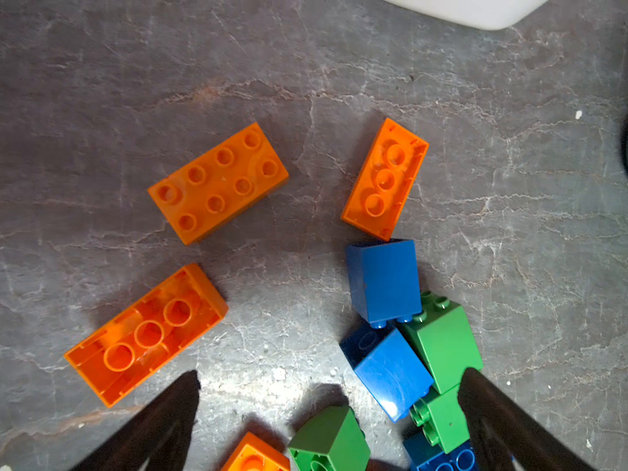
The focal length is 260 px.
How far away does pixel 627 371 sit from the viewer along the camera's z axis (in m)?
0.207

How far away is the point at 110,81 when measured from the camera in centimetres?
15.0

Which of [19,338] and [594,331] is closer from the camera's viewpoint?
[19,338]

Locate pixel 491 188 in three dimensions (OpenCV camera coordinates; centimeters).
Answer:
(12.9, -3.2, 18.6)

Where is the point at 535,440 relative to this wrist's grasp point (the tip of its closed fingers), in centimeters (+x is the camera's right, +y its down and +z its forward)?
(4.8, -0.5, -3.4)

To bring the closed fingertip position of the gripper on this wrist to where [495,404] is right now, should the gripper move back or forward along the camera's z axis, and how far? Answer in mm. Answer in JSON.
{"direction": "back", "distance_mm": 22}

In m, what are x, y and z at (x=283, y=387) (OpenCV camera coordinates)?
(-0.019, 0.088, 0.167)

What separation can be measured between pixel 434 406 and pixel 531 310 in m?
0.113

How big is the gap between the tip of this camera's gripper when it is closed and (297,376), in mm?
82

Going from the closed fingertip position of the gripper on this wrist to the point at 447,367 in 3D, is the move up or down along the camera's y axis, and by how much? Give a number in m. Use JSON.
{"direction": "down", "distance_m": 0.020}

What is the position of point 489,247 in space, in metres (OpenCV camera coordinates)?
(0.128, 0.008, 0.186)

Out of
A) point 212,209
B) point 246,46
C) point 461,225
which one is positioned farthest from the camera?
point 461,225

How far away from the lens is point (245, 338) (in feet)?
0.535

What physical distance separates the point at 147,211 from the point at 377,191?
13.3 centimetres

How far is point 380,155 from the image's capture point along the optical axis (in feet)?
0.529

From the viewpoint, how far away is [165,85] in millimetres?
154

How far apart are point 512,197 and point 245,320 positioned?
20.4cm

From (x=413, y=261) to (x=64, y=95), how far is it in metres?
0.205

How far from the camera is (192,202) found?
139mm

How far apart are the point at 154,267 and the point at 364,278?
0.118 metres

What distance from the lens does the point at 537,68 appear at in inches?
7.46

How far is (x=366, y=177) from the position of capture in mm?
160

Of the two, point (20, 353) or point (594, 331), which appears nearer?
point (20, 353)

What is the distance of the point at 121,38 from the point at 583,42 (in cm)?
32.3

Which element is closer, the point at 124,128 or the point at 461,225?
the point at 124,128

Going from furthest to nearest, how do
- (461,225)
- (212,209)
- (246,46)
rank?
(461,225), (246,46), (212,209)

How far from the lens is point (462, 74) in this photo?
0.593ft
